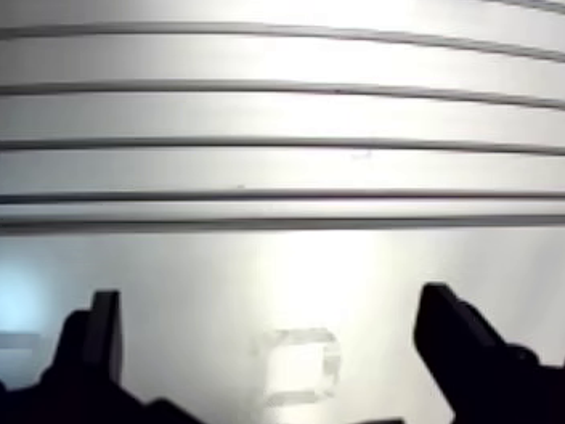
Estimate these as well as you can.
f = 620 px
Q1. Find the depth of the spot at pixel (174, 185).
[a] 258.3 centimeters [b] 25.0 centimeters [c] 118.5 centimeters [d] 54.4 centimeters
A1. d

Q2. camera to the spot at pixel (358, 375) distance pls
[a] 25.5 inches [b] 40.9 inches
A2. a

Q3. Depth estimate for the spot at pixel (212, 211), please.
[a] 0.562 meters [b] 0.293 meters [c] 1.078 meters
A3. a

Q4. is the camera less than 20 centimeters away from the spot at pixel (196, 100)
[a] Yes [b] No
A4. b

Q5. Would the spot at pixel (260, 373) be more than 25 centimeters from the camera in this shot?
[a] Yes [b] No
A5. a

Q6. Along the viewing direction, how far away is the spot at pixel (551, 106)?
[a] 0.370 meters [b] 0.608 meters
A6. b

